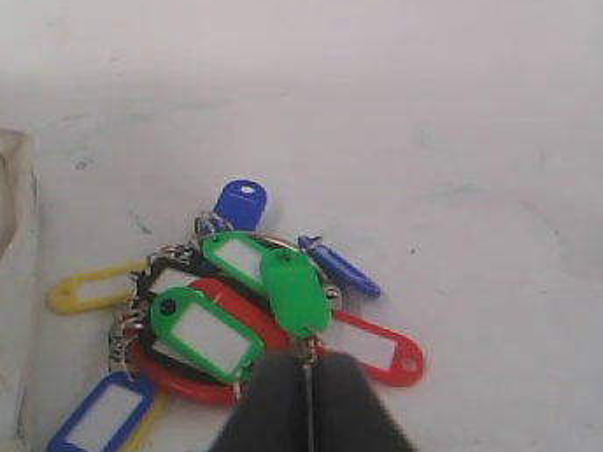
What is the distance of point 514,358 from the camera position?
0.34m

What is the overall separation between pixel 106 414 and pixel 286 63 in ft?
0.95

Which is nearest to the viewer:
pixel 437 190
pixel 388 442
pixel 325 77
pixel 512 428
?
pixel 388 442

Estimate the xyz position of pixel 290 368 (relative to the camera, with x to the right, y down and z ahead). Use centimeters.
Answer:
(-0.1, 1.8, 11.1)

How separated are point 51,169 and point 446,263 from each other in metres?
0.21

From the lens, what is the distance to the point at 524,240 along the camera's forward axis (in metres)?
0.39

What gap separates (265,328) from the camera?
32.9cm

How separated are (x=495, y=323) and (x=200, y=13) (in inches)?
13.51

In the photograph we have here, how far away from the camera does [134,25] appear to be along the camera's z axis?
0.59m

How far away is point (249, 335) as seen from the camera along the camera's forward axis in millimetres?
320

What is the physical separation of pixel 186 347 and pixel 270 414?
0.22 m

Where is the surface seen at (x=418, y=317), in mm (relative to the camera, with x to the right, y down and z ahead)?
(48, 37, 355)

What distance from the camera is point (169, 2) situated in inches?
24.22

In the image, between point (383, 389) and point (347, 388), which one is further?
point (383, 389)

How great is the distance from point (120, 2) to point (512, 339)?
1.329 ft

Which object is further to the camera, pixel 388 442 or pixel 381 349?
pixel 381 349

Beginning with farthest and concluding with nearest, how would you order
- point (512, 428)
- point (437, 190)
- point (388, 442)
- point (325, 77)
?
point (325, 77), point (437, 190), point (512, 428), point (388, 442)

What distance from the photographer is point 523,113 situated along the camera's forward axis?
0.47 metres

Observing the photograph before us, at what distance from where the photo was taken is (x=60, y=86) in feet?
1.71

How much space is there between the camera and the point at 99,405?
0.31 metres

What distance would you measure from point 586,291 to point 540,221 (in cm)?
4.9

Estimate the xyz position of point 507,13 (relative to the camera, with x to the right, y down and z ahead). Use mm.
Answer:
(137, -142, 574)

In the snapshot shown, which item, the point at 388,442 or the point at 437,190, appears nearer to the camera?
the point at 388,442
